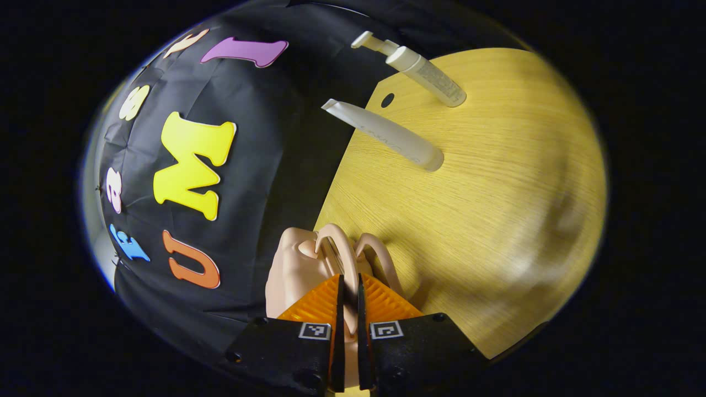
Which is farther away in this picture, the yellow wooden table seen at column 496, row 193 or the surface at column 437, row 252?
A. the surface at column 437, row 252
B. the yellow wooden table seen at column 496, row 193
A. the surface at column 437, row 252
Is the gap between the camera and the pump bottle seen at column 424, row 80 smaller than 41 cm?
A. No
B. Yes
B. Yes
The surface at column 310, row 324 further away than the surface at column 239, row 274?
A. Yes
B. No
B. No
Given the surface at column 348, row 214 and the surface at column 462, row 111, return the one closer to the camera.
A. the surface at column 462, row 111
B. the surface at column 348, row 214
A. the surface at column 462, row 111
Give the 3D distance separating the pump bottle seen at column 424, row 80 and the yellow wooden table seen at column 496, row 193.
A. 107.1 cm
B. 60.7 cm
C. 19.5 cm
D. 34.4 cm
C. 19.5 cm
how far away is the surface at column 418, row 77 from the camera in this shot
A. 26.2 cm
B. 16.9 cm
B. 16.9 cm
